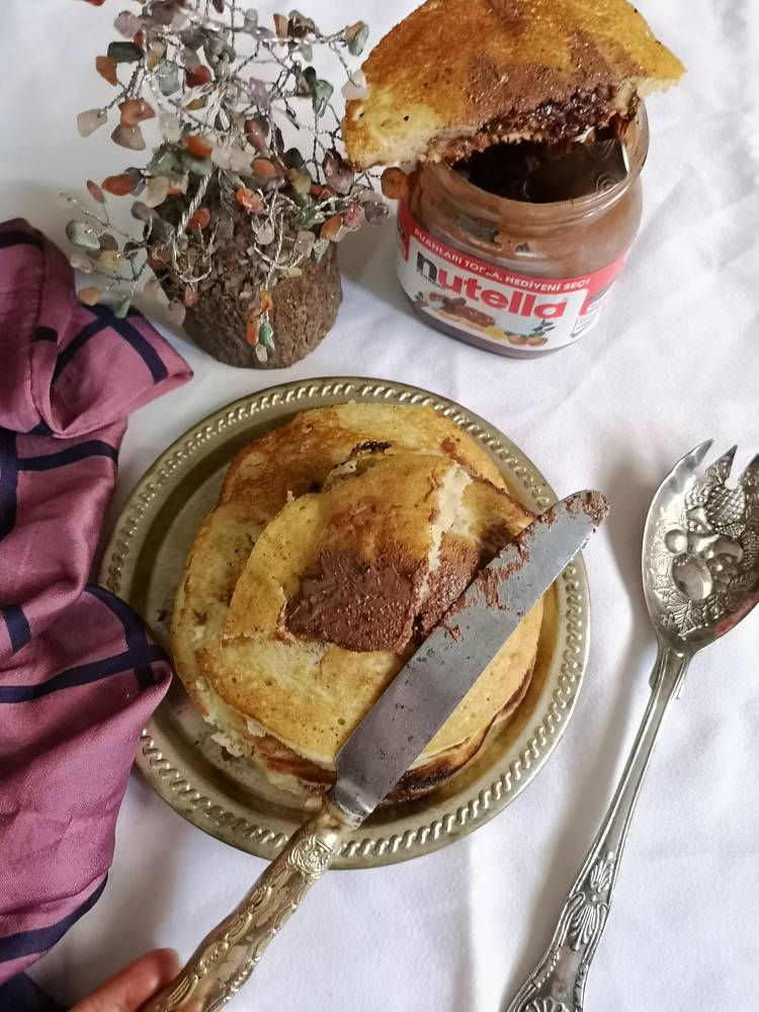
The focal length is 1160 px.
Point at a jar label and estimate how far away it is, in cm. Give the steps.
Pixel: (497, 294)
Edges: (398, 266), (596, 321)
Apparent span = √((596 − 398)² + (321 − 266)²) = 205 px
Physical span ≈ 7.9 cm
Distance from the camera = focal length × physical span / apparent span = 1160 × 7.9 / 205 = 44.7 cm
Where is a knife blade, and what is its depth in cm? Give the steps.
Pixel: (458, 653)
Edges: (337, 805), (589, 492)
Apparent span = √((589 − 337)² + (805 − 492)²) = 402 px
Physical span ≈ 12.6 cm
Distance from the camera = focal length × physical span / apparent span = 1160 × 12.6 / 402 = 36.4 cm
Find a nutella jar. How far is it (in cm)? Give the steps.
Pixel: (521, 245)
Edges: (406, 293), (641, 192)
Apparent span = √((641 − 406)² + (293 − 192)²) = 256 px
Physical span ≈ 9.4 cm
Distance from the camera = focal length × physical span / apparent span = 1160 × 9.4 / 256 = 42.6 cm
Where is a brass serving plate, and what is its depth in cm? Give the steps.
Pixel: (238, 782)
Edges: (149, 471), (497, 811)
Apparent span = √((497 − 149)² + (811 − 471)²) = 487 px
Physical span ≈ 17.0 cm
Distance from the camera = focal length × physical span / apparent span = 1160 × 17.0 / 487 = 40.5 cm
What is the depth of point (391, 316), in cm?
48.8
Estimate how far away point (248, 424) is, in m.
0.445
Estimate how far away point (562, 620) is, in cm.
41.7
